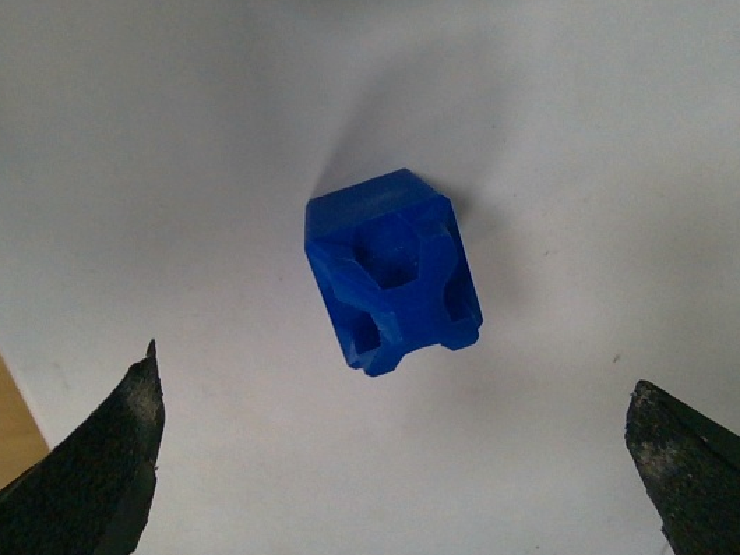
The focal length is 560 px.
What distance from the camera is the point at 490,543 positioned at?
0.30 metres

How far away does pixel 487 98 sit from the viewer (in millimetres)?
223

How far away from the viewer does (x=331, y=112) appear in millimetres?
215

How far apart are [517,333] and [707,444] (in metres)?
0.18

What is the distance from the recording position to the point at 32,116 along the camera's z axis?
0.656 feet

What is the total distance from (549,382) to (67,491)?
0.782 ft

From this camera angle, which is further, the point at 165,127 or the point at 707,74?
the point at 707,74

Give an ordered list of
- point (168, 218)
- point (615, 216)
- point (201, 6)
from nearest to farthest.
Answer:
point (201, 6), point (168, 218), point (615, 216)

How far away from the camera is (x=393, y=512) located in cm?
28.2

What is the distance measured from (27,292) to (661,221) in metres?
0.27

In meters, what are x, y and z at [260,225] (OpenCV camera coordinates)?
(-0.045, -0.021, 0.225)

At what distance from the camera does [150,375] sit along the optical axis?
9.4cm

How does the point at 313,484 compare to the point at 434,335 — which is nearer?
the point at 434,335

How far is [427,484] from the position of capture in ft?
0.92

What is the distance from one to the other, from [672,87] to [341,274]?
0.17 meters

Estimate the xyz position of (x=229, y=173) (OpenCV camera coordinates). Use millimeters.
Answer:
(-56, -41, 217)

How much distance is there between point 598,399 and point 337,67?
19.9 cm

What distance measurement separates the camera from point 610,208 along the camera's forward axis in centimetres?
24.6

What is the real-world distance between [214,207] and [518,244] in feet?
0.43

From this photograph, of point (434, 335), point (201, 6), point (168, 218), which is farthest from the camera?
point (168, 218)

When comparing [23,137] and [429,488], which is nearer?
[23,137]

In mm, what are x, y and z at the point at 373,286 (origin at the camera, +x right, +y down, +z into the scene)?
(1, 2, 148)

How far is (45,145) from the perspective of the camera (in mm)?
204
